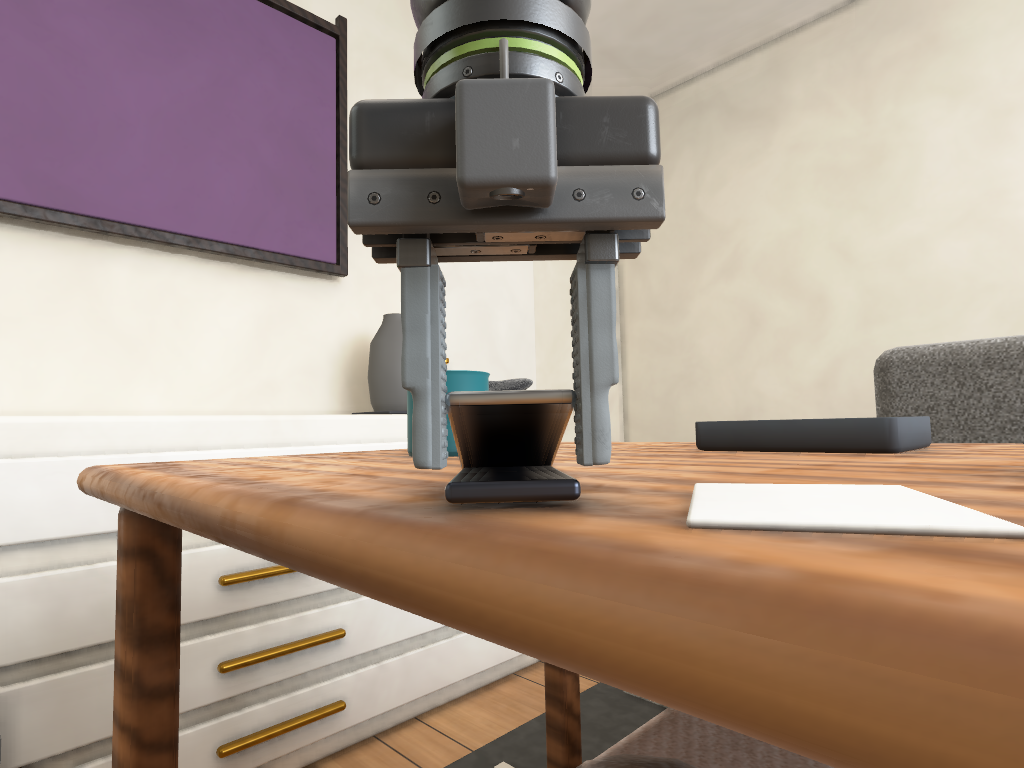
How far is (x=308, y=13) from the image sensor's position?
2.10 m

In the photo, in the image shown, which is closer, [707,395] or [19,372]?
[19,372]

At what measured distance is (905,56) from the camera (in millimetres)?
2488

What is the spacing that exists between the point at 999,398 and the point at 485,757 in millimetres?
1545

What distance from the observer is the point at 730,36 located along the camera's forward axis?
2.86m

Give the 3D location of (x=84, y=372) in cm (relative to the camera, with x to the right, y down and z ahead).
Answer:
(-119.4, -3.2, 162.0)

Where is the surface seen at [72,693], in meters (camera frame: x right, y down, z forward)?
(-0.820, 0.577, 1.081)

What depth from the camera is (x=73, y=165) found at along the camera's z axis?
1.57 m

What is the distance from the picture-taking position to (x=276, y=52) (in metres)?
2.00

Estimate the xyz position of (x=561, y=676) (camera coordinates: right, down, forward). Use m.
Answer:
(0.080, 0.471, 0.934)

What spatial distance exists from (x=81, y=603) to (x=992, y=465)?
1.39 meters

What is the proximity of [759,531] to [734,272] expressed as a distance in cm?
309.6

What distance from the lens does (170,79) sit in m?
1.76

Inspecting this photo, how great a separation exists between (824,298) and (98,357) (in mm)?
2836

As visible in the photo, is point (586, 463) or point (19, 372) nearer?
point (586, 463)

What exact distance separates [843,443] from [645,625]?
0.46 meters

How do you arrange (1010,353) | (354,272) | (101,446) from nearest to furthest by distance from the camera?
(101,446) → (1010,353) → (354,272)

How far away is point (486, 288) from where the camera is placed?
2.66 m

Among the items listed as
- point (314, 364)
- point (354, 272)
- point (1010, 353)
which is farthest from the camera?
point (354, 272)

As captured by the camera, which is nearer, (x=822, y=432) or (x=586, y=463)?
(x=586, y=463)

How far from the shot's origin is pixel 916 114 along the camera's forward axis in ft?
8.05

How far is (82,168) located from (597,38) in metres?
2.32

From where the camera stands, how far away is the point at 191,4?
181.4 cm
